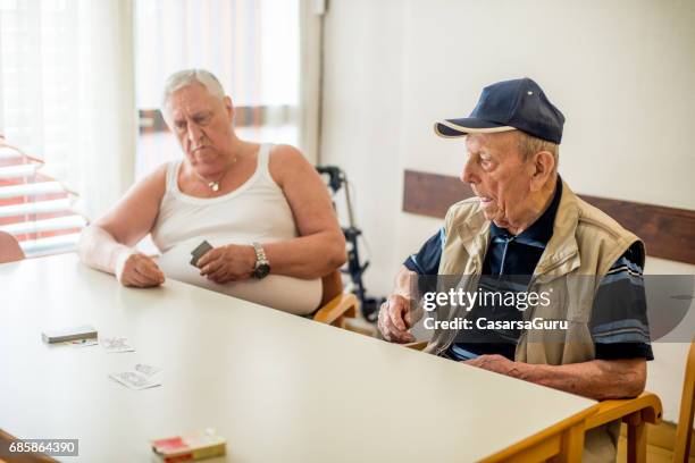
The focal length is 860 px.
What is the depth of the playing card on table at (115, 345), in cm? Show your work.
Edges: (99, 345), (131, 345)
Physical size ≈ 7.5 cm
Size in pixels = 131 − 99 = 32 px
Distance from the camera = focal length × physical size / size in pixels = 860 × 7.5 / 32 = 201.6 cm
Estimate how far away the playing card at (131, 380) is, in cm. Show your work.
Edges: (109, 376), (161, 385)
Physical size ≈ 11.0 cm
Size in pixels = √((161 − 109)² + (385 − 376)²) = 53 px
Distance from the camera = focal length × physical size / size in pixels = 860 × 11.0 / 53 = 178.5 cm
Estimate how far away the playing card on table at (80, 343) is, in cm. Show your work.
Edges: (66, 344), (98, 341)
Physical size ≈ 7.6 cm
Size in pixels = √((98 − 66)² + (344 − 341)²) = 32 px
Distance from the camera = focal length × physical size / size in pixels = 860 × 7.6 / 32 = 204.2 cm
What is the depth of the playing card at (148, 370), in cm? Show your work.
Edges: (134, 366), (158, 373)
Physical size ≈ 5.4 cm
Size in pixels = √((158 − 134)² + (373 − 366)²) = 25 px
Distance from the camera = focal length × physical size / size in pixels = 860 × 5.4 / 25 = 185.8 cm
